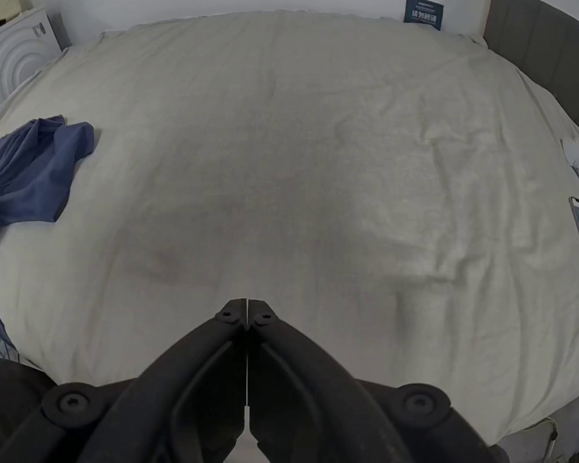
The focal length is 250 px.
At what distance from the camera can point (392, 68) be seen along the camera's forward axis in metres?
0.39

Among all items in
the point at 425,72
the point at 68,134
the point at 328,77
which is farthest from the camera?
the point at 425,72

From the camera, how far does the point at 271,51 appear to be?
0.41m

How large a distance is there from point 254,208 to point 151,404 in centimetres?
19.5

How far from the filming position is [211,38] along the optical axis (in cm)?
48.0

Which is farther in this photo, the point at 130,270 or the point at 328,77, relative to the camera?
the point at 328,77

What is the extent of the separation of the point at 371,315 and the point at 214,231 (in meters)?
0.15

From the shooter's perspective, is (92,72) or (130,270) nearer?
(130,270)

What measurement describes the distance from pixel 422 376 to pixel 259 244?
6.90 inches

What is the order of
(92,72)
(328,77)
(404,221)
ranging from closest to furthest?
(404,221)
(328,77)
(92,72)

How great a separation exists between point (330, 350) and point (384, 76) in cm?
42.1

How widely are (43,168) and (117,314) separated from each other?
0.952 feet

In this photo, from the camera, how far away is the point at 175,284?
7.51 inches

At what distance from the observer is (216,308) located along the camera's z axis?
0.605 ft

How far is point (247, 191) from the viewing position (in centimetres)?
23.8

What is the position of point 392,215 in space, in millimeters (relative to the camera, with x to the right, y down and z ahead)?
(100, -13, 230)

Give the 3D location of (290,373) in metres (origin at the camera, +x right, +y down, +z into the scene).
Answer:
(0.002, 0.043, 0.069)

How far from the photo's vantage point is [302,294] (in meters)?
0.19

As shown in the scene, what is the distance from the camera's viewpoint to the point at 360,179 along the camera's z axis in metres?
0.25

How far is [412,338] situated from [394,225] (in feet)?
0.33

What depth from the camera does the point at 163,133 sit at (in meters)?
0.28

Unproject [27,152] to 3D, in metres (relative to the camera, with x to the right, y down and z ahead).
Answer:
(-0.441, -0.117, 0.245)
